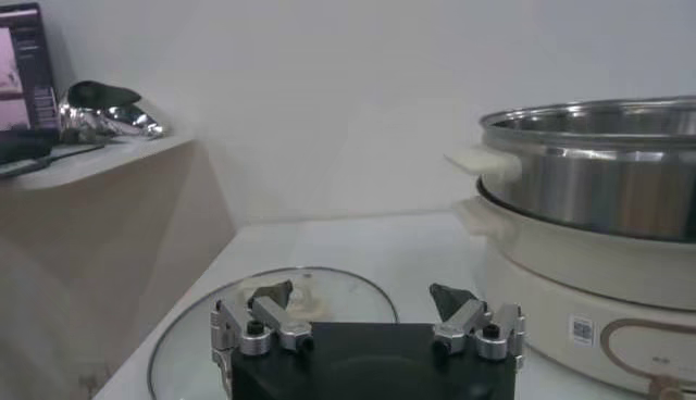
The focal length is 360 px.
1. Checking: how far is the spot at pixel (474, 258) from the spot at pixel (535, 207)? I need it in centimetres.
Close to 27.3 cm.
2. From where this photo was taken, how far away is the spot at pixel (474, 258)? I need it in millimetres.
It's roughly 552 mm from the lens.
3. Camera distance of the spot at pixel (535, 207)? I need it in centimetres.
The camera is 29.4 cm from the spot at pixel (535, 207).
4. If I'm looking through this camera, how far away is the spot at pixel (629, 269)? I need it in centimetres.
It's about 25.4 cm away.
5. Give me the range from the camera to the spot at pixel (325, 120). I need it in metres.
It's about 0.717 m away.
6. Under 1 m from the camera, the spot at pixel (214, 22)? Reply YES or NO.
YES.
